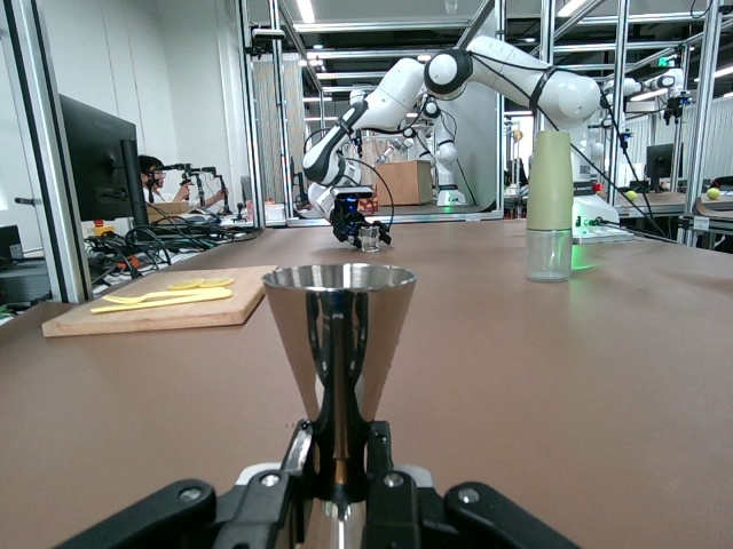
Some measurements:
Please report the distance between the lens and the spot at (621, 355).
Approximately 40.5 centimeters.

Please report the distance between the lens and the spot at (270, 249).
Approximately 125.2 centimeters.

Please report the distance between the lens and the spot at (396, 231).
Approximately 156.8 centimeters.

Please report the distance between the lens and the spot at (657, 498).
Approximately 22.4 centimeters.

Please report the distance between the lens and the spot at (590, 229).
Approximately 107.6 centimeters.

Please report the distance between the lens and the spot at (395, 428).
Approximately 30.1 centimeters.

